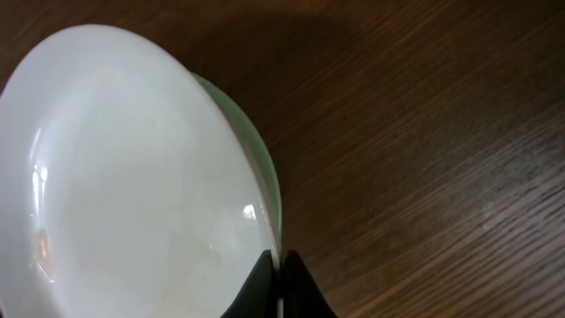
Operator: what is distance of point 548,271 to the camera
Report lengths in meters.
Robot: 0.177 m
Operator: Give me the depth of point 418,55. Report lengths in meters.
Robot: 0.177 m
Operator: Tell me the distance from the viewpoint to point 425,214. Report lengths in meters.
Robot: 0.181 m
